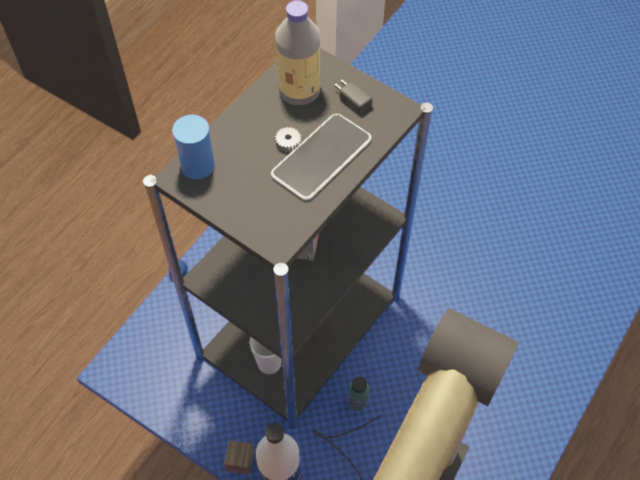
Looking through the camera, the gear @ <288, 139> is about 1.3 m away.
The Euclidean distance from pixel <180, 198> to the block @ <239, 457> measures 0.6 m.
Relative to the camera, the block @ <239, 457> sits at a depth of 1.6 m.
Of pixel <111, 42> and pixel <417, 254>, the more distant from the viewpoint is pixel <111, 42>.
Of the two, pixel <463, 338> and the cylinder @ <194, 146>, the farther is the cylinder @ <194, 146>.
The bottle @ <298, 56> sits 1.2 m from the camera.
